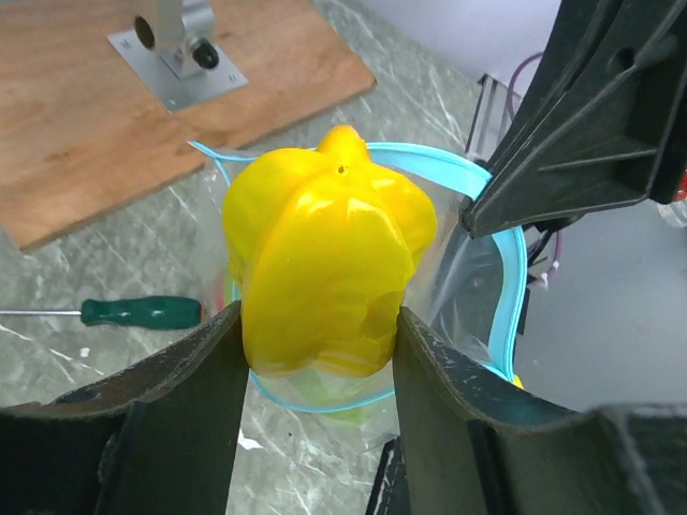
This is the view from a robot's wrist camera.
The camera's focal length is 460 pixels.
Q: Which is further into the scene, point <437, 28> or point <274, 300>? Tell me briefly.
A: Point <437, 28> is the farther one.
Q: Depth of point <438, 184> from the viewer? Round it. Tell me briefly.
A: About 0.19 m from the camera.
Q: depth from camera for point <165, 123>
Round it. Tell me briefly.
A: The camera is 0.44 m from point <165, 123>.
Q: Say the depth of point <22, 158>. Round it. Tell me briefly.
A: Somewhere near 0.37 m.
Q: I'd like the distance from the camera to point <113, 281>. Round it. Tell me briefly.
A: Depth: 0.37 m.
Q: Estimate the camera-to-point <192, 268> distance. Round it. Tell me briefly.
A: Depth: 0.40 m.
